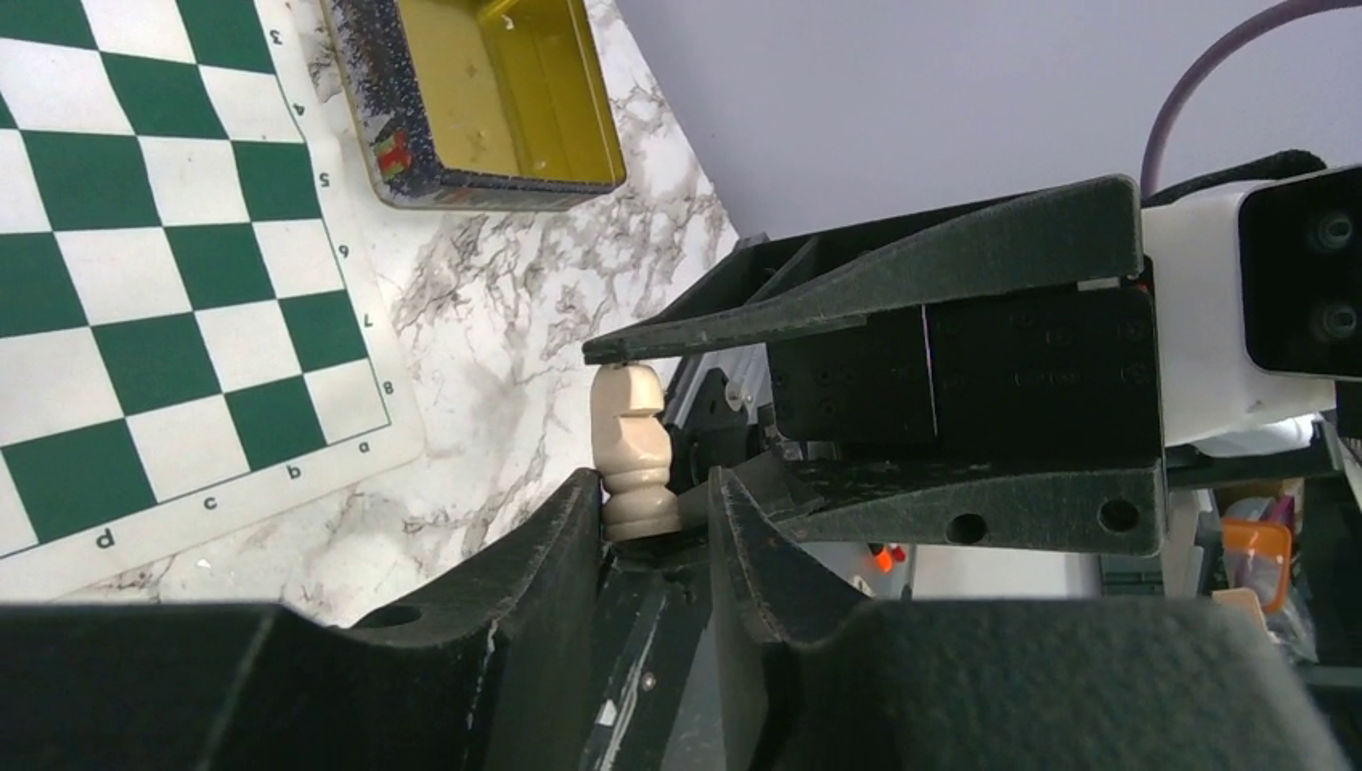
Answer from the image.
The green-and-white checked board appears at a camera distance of 12in.
